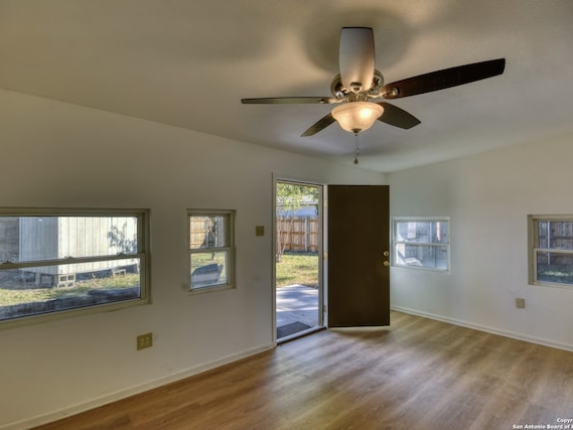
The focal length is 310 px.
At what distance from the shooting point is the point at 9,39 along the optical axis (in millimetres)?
1407

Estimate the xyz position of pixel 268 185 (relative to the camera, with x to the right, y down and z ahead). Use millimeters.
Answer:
(-204, -321, 3400)

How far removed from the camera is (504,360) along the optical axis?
3.18 m

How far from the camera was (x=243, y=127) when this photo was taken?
9.04 ft

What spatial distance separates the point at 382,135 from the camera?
3.11 metres

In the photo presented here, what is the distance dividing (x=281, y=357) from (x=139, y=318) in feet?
4.83

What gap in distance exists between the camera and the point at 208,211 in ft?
9.75

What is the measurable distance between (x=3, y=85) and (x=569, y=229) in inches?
207

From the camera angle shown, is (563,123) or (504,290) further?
(504,290)

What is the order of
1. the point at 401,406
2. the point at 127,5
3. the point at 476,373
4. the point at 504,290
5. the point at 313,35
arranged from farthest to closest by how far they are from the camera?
the point at 504,290
the point at 476,373
the point at 401,406
the point at 313,35
the point at 127,5

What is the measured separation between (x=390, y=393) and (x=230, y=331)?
153cm

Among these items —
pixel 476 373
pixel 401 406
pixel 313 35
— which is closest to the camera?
pixel 313 35

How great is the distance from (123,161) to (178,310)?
135 cm

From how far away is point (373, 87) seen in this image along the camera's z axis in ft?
5.24

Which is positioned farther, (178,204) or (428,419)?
(178,204)

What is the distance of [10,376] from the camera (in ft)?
6.36

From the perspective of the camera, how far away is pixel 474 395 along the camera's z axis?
2.53 metres

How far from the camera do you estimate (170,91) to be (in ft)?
6.64

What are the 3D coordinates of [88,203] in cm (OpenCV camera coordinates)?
(-147, -8, 224)

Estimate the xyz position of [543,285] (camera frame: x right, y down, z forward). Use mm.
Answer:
(2938, 809, 3642)

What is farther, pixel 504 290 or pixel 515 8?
pixel 504 290

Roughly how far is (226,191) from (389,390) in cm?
226

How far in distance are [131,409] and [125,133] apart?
2097 millimetres
